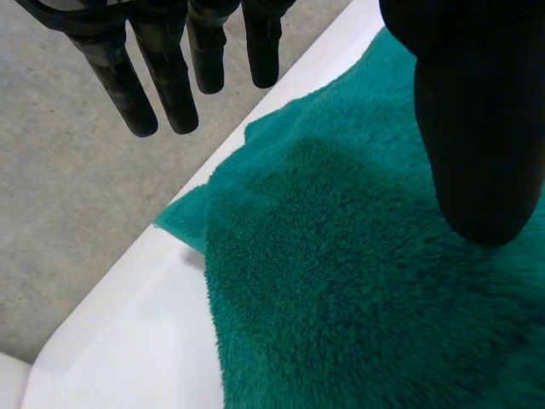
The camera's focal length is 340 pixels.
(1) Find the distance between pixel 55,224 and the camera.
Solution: approximately 474 mm
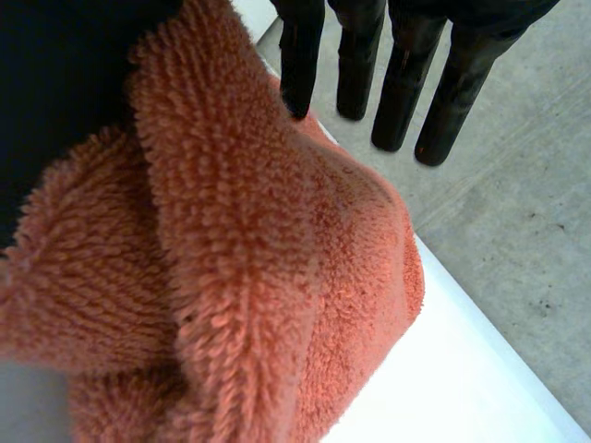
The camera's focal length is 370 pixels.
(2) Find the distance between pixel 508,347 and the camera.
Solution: approximately 517 mm
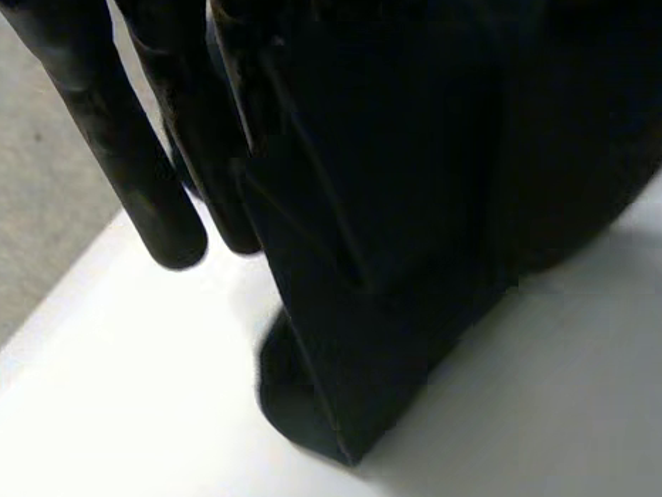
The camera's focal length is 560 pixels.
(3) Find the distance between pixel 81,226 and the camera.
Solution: approximately 565 mm
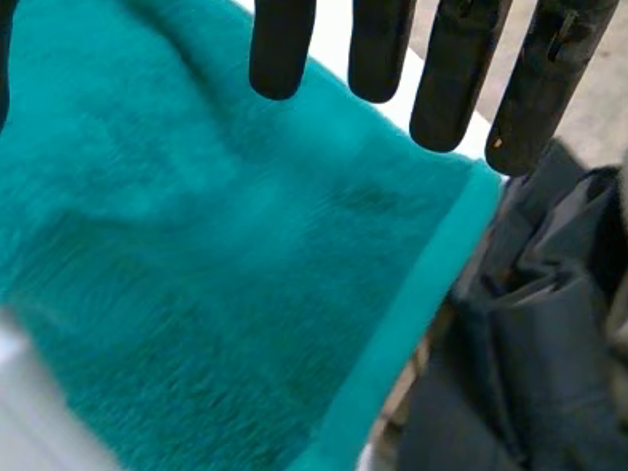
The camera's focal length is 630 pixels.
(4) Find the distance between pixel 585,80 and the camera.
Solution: approximately 581 mm
